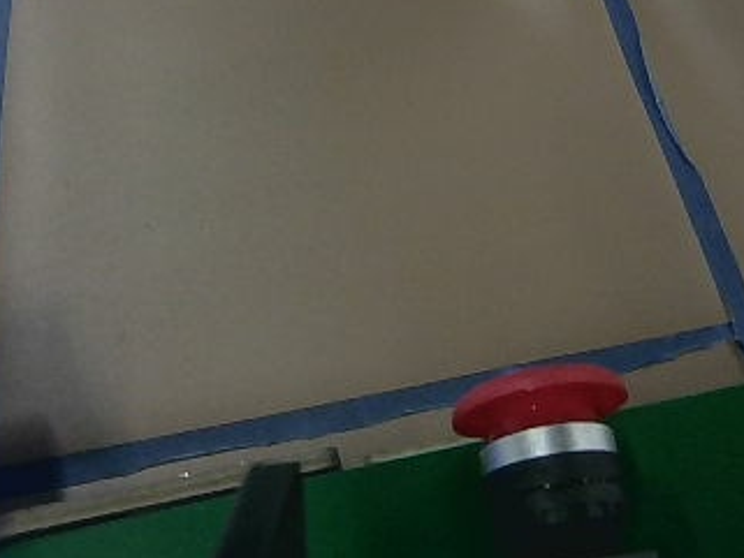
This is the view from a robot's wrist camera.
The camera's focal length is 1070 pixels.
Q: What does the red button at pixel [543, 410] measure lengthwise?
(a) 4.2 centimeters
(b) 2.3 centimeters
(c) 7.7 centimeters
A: a
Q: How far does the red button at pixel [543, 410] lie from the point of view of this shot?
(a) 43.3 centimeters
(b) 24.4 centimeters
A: b
